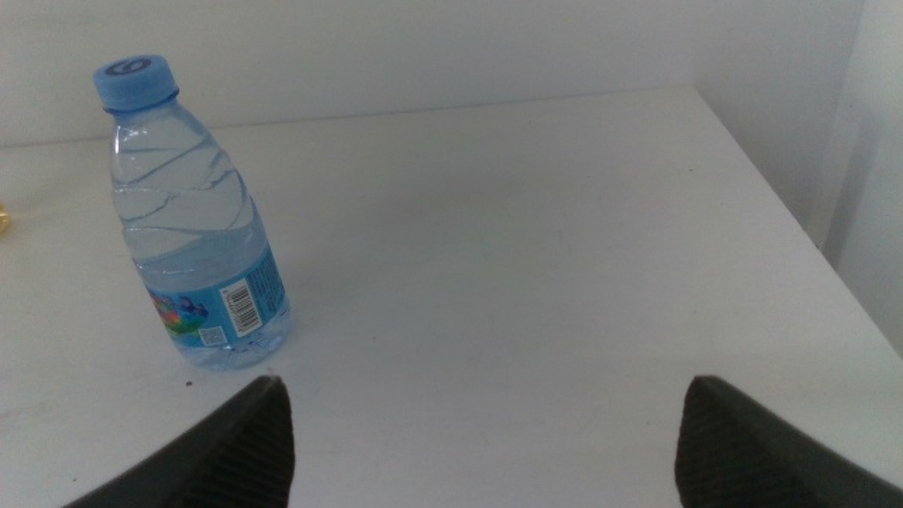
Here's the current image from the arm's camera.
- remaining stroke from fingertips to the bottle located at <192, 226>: 7.4 inches
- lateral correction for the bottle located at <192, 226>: left
